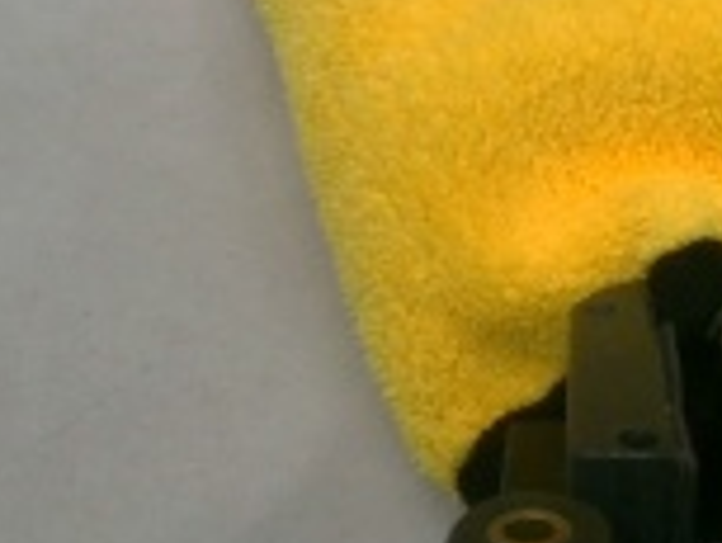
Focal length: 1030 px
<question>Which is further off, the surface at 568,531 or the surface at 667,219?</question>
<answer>Looks like the surface at 667,219.</answer>
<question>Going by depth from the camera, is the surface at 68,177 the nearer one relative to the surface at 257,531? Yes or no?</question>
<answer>No</answer>
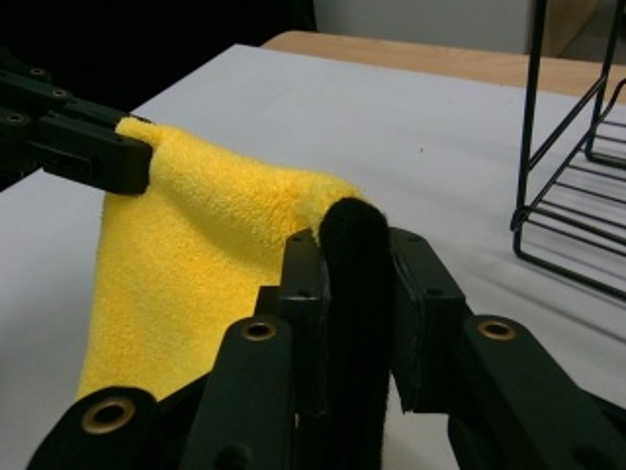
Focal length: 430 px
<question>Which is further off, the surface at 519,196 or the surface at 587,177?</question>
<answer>Looks like the surface at 587,177.</answer>
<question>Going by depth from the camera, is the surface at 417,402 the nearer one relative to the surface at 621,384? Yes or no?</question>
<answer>Yes</answer>
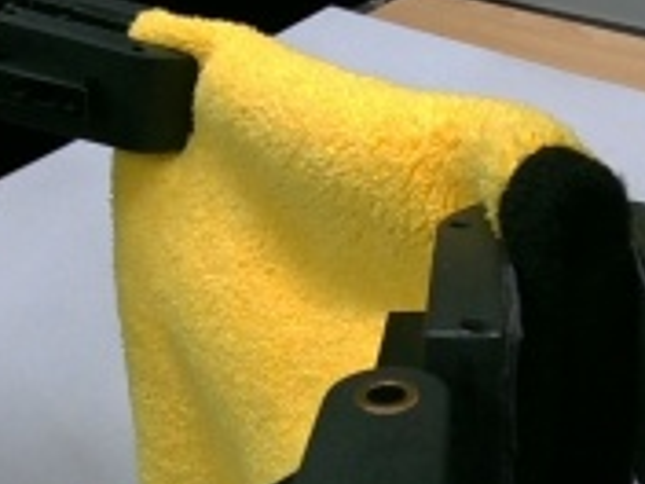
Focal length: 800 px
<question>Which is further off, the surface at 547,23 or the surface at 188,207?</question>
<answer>Looks like the surface at 547,23.</answer>
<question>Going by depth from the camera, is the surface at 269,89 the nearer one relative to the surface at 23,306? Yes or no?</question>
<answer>Yes</answer>
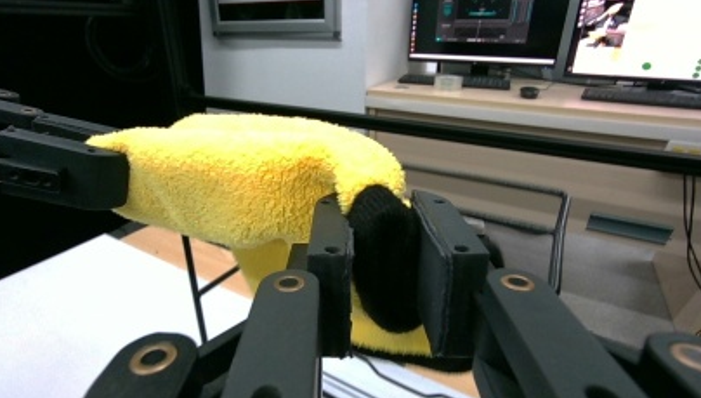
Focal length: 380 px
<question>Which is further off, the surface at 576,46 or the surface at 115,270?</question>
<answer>Looks like the surface at 576,46.</answer>
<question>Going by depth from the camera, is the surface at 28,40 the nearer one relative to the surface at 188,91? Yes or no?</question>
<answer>Yes</answer>
